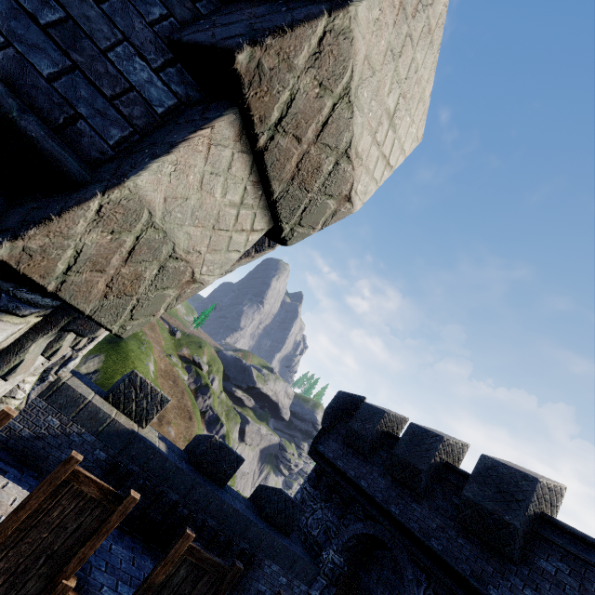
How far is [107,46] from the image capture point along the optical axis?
1492 mm

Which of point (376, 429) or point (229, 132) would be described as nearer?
point (229, 132)

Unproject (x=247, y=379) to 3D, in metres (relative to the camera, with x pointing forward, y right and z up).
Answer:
(78.31, -13.09, -21.66)

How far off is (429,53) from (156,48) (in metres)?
1.92

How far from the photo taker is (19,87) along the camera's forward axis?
1.34 metres

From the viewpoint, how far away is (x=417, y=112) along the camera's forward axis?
255 centimetres

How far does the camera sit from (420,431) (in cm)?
972

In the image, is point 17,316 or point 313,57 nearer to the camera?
point 313,57

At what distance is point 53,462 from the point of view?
6758 millimetres

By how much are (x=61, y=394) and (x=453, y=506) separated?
10.3 meters

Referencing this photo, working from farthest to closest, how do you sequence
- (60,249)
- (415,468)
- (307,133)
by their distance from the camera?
(415,468) > (307,133) > (60,249)

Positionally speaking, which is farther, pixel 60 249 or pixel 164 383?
pixel 164 383

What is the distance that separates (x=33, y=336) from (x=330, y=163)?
2599 mm

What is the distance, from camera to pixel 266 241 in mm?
4176

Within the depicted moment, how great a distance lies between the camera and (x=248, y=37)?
4.53 ft

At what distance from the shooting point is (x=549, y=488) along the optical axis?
6977 millimetres

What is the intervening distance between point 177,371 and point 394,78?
2242 inches

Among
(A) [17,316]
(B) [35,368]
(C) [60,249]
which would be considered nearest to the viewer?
(C) [60,249]

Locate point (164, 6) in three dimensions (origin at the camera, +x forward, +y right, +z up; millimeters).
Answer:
(1613, -723, 1575)

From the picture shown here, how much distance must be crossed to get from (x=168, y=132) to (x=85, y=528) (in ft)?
16.1

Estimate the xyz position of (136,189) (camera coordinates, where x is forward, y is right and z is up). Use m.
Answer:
(1.40, -0.76, 0.51)

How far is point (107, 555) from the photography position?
182 inches

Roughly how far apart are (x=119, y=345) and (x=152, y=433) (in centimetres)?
3775
